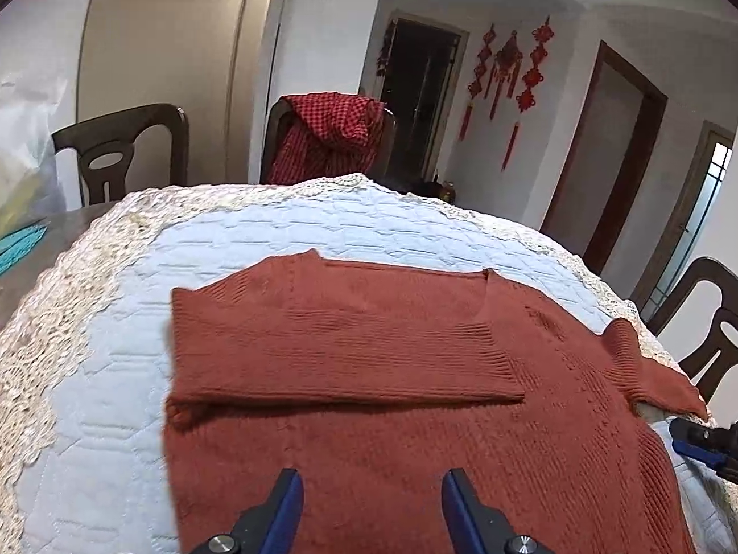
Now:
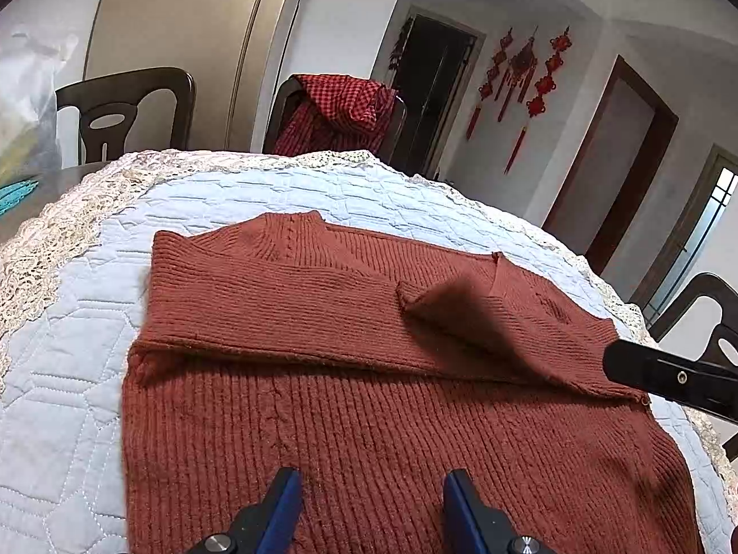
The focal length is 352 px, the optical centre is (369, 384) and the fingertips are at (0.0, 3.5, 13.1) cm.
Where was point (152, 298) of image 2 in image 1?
[177, 353]
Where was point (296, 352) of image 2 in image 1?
[306, 394]
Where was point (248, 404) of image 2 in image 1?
[269, 439]
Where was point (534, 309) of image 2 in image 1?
[522, 325]
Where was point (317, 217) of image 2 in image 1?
[316, 256]
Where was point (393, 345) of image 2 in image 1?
[388, 378]
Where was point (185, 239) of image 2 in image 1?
[198, 292]
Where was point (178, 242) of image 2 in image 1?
[194, 297]
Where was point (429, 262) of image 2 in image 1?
[422, 289]
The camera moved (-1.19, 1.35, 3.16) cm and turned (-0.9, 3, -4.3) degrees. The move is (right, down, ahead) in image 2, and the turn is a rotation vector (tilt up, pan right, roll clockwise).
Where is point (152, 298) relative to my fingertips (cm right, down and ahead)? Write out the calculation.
In image 1: (177, 353)
Lens distortion: too large to triangulate
Depth by eye ≈ 14.9 cm
Right of the camera ≈ -11.0 cm
Down from the camera ≈ -4.3 cm
From the fingertips = (right, down, depth) − fingertips = (-11.0, -4.3, 14.9) − (0.0, 3.5, 13.1) = (-11.0, -7.8, 1.8) cm
Is that point where the fingertips would close? no
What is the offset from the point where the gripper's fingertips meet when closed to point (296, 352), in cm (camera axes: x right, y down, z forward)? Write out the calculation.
In image 1: (306, 394)
Lens distortion: small
With the camera's turn undone = (306, 394) rotated by (0.9, -3, 4.3) degrees = (286, 383)
Parallax in y = 383 − 352 = 31 px
Pixels from centre = 383 − 384 = -1 px
Depth = (focal length × move down − pixels from centre × move ahead) ÷ parallax = (352 × 1.35 − (-1) × 3.16) ÷ 31 = (475.2 − (-3.16)) ÷ 31 = 478.36 ÷ 31 = 15.4 cm
Right of the camera = (x − centre x) × depth ÷ focal length = (296 − 369) × 15.4 ÷ 352 = -3.2 cm
Down from the camera = (y − centre y) × depth ÷ focal length = (352 − 384) × 15.4 ÷ 352 = -1.4 cm
From the fingertips = (right, down, depth) − fingertips = (-3.2, -1.4, 15.4) − (0.0, 3.5, 13.1) = (-3.2, -4.9, 2.3) cm
Is that point where the fingertips would close? no
